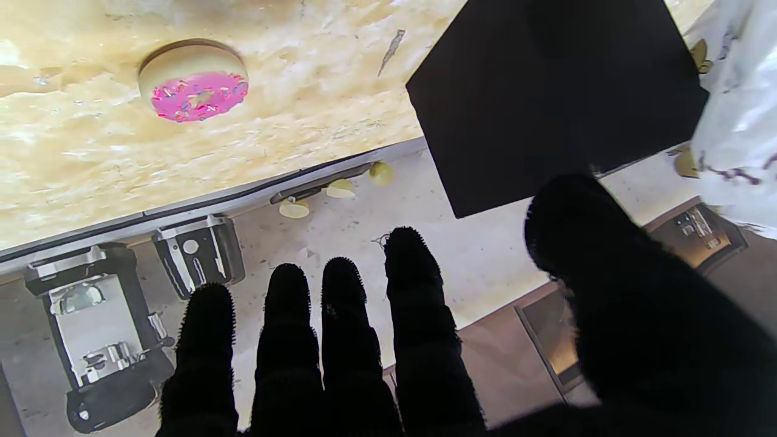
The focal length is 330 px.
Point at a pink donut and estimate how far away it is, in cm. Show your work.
Pixel: (195, 98)
Endpoints: (154, 107), (248, 85)
Size in the image = √((248 - 154)² + (107 - 85)²) = 97 px
True size ≈ 5.5 cm
Distance = focal length · true size / size in the image = 330 · 5.5 / 97 = 18.7 cm
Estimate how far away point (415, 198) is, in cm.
56.6
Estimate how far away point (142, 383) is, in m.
0.416
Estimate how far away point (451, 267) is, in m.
0.538
